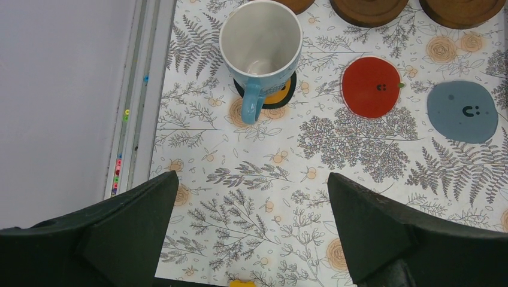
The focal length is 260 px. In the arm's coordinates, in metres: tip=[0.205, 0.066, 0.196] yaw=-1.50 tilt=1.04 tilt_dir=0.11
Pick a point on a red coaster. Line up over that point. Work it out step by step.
Red coaster: pixel (372, 85)
Going straight down, the gripper lands at: (261, 185)
Offset right in the image ≈ 0.149 m
Offset up in the image ≈ 0.133 m
Image right, in the arm's axes = (cos(yaw), sin(yaw)) = (cos(-1.50), sin(-1.50)) = (0.071, -0.997)
Image up, in the arm's axes = (-sin(yaw), cos(yaw)) = (0.997, 0.071)
Move = offset right · image right + offset up · image up = 0.149 · (0.071, -0.997) + 0.133 · (0.997, 0.071) = (0.143, -0.139) m
New position = tip + move = (0.205, 0.066) + (0.143, -0.139) = (0.348, -0.073) m
Distance to move = √(0.143² + (-0.139)²) = 0.199 m
Lined up before moving (within 0.02 m)? 0.199 ≥ 0.02, so no
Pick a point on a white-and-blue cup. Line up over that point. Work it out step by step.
White-and-blue cup: pixel (262, 34)
Going straight down, the gripper lands at: (261, 185)
Offset right in the image ≈ 0.001 m
Offset up in the image ≈ 0.176 m
Image right, in the arm's axes = (cos(yaw), sin(yaw)) = (cos(-1.50), sin(-1.50)) = (0.071, -0.997)
Image up, in the arm's axes = (-sin(yaw), cos(yaw)) = (0.997, 0.071)
Move = offset right · image right + offset up · image up = 0.001 · (0.071, -0.997) + 0.176 · (0.997, 0.071) = (0.176, 0.011) m
New position = tip + move = (0.205, 0.066) + (0.176, 0.011) = (0.381, 0.077) m
Distance to move = √(0.176² + 0.011²) = 0.176 m
Lined up before moving (within 0.02 m)? 0.176 ≥ 0.02, so no
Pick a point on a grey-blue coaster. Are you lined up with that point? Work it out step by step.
Grey-blue coaster: pixel (460, 106)
Going straight down, the gripper lands at: (261, 185)
Offset right in the image ≈ 0.261 m
Offset up in the image ≈ 0.103 m
Image right, in the arm's axes = (cos(yaw), sin(yaw)) = (cos(-1.50), sin(-1.50)) = (0.071, -0.997)
Image up, in the arm's axes = (-sin(yaw), cos(yaw)) = (0.997, 0.071)
Move = offset right · image right + offset up · image up = 0.261 · (0.071, -0.997) + 0.103 · (0.997, 0.071) = (0.121, -0.253) m
New position = tip + move = (0.205, 0.066) + (0.121, -0.253) = (0.326, -0.187) m
Distance to move = √(0.121² + (-0.253)²) = 0.280 m
Lined up (within 0.02 m)? 0.280 ≥ 0.02, so no
